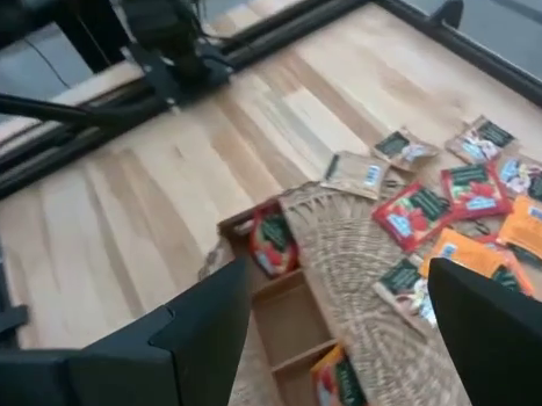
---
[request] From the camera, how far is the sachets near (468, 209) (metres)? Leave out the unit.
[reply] 0.424
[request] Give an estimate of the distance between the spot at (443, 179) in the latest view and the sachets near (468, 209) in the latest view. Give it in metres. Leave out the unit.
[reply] 0.052
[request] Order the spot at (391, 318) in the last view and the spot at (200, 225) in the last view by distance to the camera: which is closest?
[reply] spot at (391, 318) in the last view
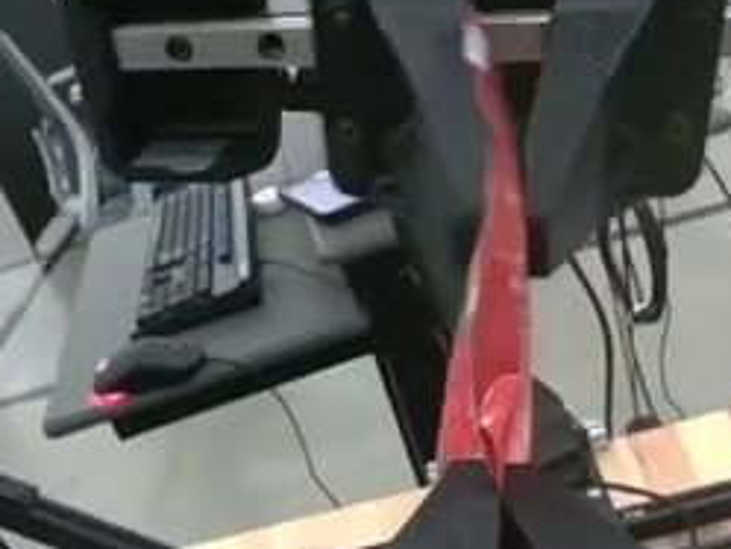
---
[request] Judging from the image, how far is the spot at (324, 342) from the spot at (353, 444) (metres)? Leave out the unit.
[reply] 1.382
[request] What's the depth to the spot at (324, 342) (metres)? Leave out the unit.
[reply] 1.021
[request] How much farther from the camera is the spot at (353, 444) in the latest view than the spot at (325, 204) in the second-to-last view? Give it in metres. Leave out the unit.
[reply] 1.883
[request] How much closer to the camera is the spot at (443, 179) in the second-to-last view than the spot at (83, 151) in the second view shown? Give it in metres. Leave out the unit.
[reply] 2.711
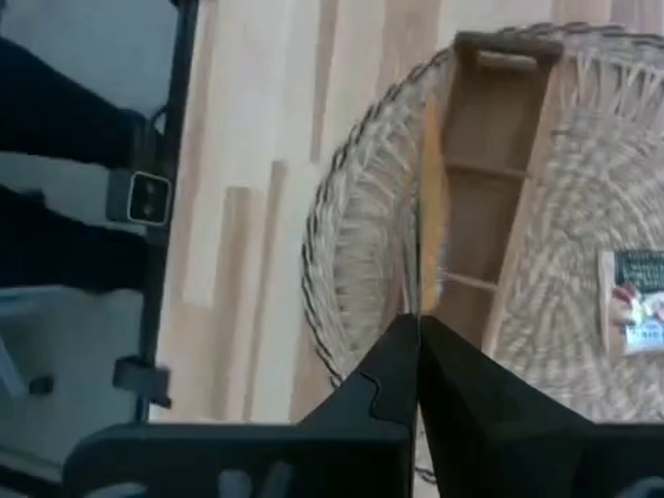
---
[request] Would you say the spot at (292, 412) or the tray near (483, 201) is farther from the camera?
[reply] spot at (292, 412)
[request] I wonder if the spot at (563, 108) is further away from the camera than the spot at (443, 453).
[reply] Yes.
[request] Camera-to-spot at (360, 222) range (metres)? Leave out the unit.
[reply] 0.375
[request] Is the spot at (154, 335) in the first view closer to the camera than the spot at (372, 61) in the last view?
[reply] Yes.
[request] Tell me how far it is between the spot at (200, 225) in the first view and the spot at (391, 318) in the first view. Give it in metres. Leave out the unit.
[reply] 0.264
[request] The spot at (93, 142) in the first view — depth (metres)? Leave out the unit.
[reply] 0.615
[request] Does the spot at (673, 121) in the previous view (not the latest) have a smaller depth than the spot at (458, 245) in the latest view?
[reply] Yes.
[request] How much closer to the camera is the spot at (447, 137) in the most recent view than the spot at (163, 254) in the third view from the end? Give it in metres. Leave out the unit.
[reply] 0.155
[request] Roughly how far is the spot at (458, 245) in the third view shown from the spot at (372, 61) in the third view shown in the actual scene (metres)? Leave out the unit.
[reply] 0.175
